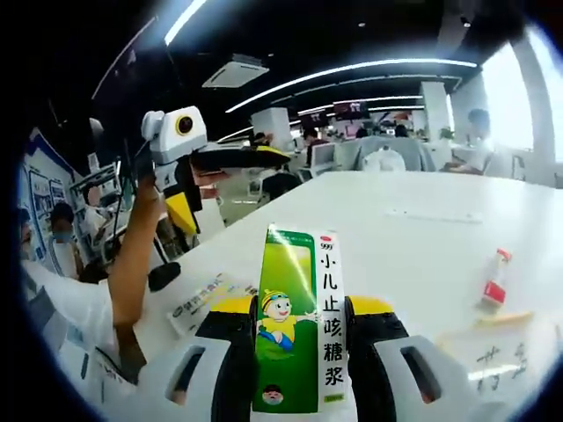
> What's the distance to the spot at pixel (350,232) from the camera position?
approximately 42.6 centimeters
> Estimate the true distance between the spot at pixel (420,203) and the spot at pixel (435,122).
approximately 561.9 centimeters
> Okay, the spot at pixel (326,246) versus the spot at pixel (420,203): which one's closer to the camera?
the spot at pixel (326,246)
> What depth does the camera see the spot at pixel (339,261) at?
approximately 12.1 centimeters
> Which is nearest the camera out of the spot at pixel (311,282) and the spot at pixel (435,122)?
the spot at pixel (311,282)
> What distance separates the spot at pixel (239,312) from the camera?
approximately 8.2 centimeters
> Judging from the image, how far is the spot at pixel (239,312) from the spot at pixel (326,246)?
approximately 7.2 centimeters
